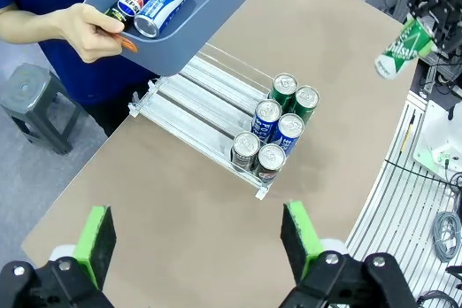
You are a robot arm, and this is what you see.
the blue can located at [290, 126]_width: 4.8 cm
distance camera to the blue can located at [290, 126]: 59.5 cm
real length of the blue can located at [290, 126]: 7.1 cm
